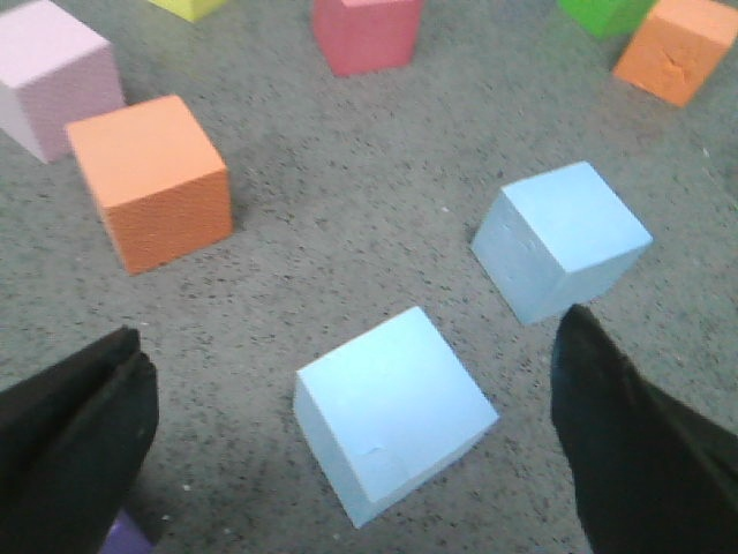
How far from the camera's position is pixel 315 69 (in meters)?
0.427

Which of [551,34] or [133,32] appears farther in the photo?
[551,34]

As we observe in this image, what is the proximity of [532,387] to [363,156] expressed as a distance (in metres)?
0.182

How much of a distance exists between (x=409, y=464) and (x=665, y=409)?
0.500 ft

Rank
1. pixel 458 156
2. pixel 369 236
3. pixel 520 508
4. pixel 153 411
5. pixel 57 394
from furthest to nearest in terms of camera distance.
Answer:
pixel 458 156
pixel 369 236
pixel 520 508
pixel 153 411
pixel 57 394

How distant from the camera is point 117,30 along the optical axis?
0.424m

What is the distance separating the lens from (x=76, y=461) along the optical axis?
0.239ft

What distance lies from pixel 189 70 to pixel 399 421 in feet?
0.997

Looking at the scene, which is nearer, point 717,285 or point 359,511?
point 359,511

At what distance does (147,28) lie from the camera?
42.9cm

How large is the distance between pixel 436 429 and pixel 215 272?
0.157 meters

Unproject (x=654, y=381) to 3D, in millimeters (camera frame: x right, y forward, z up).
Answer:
(155, 311, -71)

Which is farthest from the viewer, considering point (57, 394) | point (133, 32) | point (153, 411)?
point (133, 32)

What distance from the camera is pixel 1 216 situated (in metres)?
0.319

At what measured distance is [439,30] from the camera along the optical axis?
47.7 cm

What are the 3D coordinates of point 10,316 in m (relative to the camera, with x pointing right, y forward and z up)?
(-0.180, 0.286, -0.033)

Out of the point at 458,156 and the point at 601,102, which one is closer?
the point at 458,156

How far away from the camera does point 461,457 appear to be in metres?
0.275

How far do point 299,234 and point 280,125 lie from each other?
0.308 ft

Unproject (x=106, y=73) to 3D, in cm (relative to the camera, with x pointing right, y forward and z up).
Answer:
(-15.6, 33.7, 10.5)

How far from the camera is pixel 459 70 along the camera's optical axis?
0.448 m

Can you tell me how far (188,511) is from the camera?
246mm

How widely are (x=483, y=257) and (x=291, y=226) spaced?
0.116m
